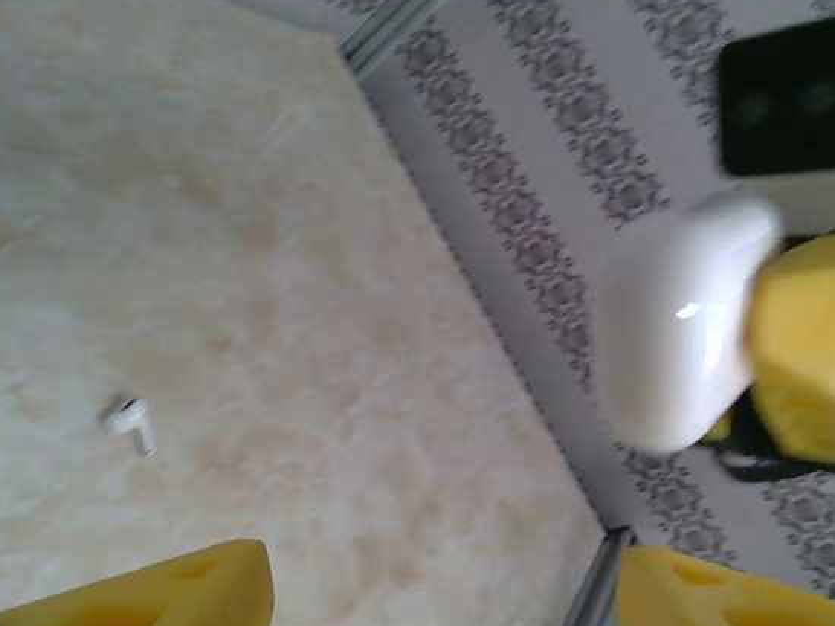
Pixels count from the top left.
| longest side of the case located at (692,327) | 4.7 cm |
